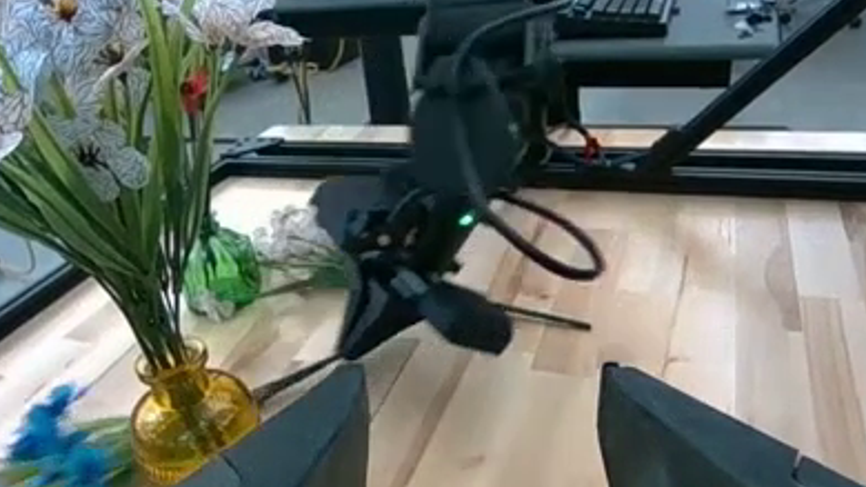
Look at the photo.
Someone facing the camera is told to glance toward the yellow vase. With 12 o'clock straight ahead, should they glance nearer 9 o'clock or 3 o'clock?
3 o'clock
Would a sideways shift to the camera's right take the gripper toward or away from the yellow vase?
Away from
